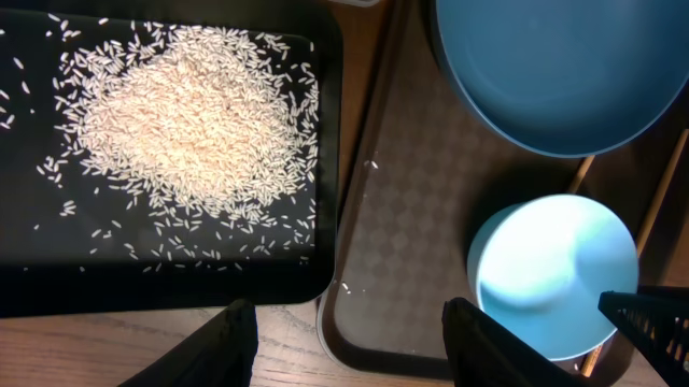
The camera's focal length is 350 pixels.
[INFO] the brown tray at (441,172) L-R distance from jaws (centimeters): right by 7.4
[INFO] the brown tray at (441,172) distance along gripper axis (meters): 0.180
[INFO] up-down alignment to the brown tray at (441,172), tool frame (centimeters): down by 3.2
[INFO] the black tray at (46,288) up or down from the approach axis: down
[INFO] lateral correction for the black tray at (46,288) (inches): left by 7.6
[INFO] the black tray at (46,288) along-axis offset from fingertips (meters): 0.103
